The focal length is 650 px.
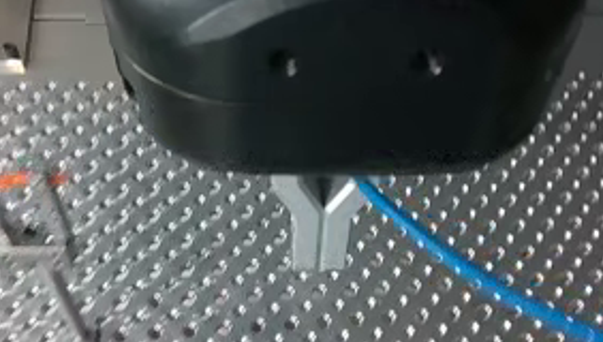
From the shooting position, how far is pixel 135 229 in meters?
0.41

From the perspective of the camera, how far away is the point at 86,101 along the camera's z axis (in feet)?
1.50

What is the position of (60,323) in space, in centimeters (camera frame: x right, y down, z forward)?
(-13.9, 8.8, 36.5)

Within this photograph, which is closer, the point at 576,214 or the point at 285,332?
the point at 285,332

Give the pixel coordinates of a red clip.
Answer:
(13, 182)

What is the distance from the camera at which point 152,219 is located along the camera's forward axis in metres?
0.41

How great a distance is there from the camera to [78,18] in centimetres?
50.2

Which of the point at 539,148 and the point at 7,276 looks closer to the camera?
the point at 7,276

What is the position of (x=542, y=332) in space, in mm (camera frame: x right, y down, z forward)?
(146, 98, 397)

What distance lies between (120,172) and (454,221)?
0.22m

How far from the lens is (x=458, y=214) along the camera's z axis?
43.8 cm

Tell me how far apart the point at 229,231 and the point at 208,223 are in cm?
1.5

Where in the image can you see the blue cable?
(520,298)

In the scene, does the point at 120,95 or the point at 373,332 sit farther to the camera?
the point at 120,95

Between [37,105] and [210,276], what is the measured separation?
17.9cm

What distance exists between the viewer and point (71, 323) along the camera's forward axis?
0.34 metres

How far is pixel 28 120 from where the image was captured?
0.44m

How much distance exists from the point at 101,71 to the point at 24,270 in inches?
6.41

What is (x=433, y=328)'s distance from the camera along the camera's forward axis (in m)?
0.39
